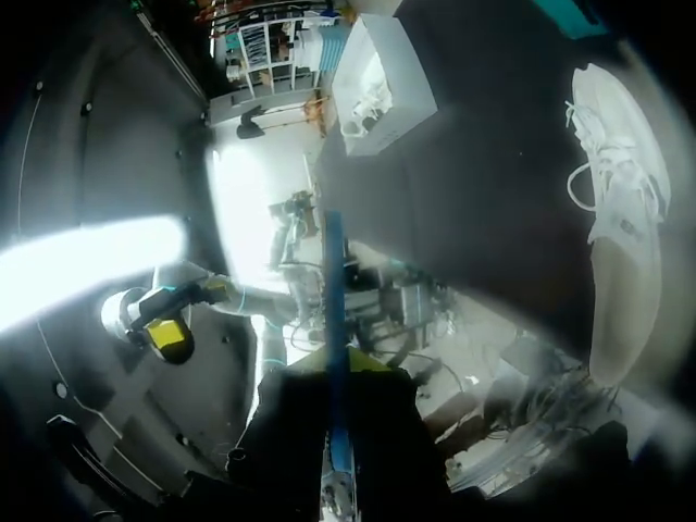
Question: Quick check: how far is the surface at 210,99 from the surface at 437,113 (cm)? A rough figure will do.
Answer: ~560 centimeters

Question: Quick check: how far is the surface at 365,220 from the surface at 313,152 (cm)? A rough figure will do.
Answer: ~391 centimeters

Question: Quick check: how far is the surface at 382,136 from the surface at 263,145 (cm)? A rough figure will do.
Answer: ~443 centimeters

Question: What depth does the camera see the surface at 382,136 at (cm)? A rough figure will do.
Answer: Estimated at 50 centimeters.

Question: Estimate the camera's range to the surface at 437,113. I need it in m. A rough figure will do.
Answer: Around 0.35 meters.

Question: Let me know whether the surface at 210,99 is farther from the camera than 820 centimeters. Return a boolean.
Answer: False

